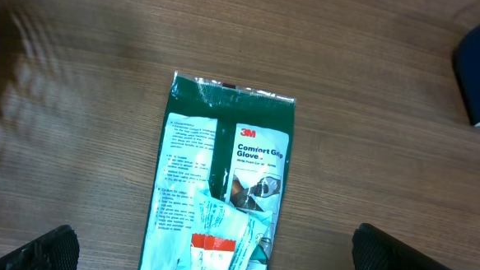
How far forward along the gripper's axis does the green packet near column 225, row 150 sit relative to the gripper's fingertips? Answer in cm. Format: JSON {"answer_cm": 17.1}
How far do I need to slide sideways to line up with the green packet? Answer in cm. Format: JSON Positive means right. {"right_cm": 0.5}
